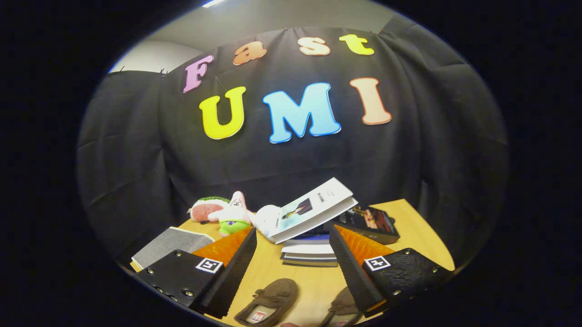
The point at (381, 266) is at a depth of 5.8 cm.
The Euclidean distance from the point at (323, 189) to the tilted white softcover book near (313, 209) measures 9.4 cm.
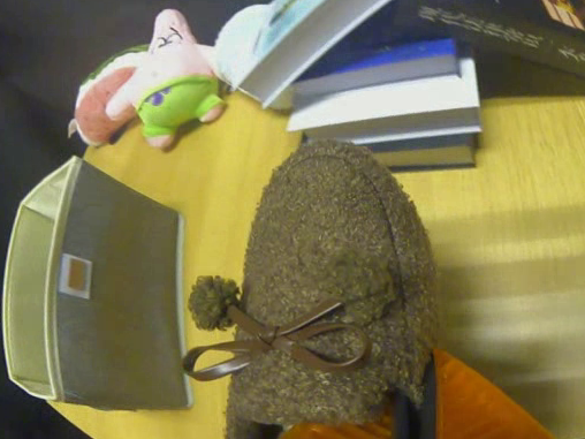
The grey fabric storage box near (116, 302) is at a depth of 33.5 cm.
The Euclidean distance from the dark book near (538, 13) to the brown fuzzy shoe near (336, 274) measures 29.3 cm.
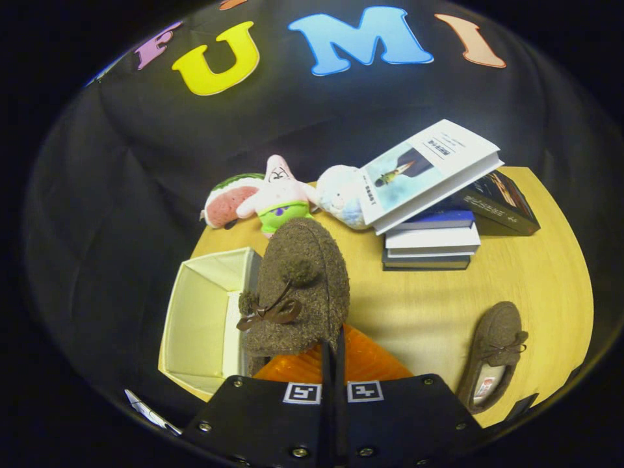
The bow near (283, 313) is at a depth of 11.2 cm.
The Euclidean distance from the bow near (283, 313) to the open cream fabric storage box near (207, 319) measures 38.2 cm.
